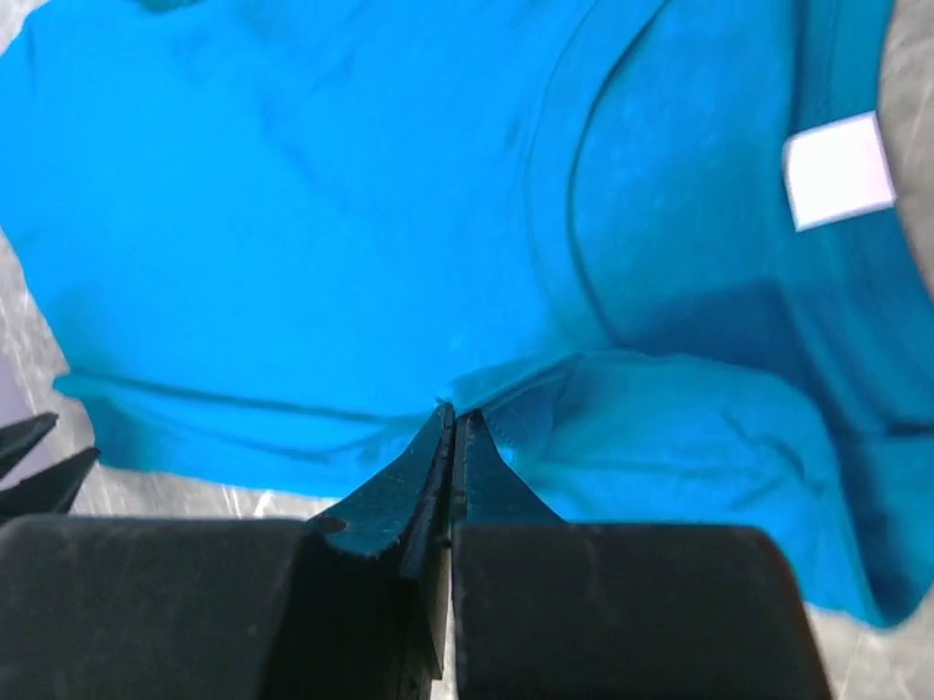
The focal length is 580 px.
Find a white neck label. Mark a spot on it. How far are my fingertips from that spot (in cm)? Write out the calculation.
Where the fingertips would meet: at (457, 418), depth ≈ 14.9 cm
White neck label: at (838, 178), depth ≈ 15.8 cm
Forward = object depth − fingertip depth = 15.8 − 14.9 = 0.9 cm
Right of the fingertips ≈ 10.6 cm
Down from the fingertips ≈ -6.5 cm
Straight-line distance = √(forward² + right² + down²) = √(0.9² + 10.6² + (-6.5)²) = 12.5 cm
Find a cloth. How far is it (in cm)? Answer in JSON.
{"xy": [296, 222], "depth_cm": 29.5}
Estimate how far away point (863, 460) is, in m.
0.18
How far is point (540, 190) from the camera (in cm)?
21.6
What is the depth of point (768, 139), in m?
0.17
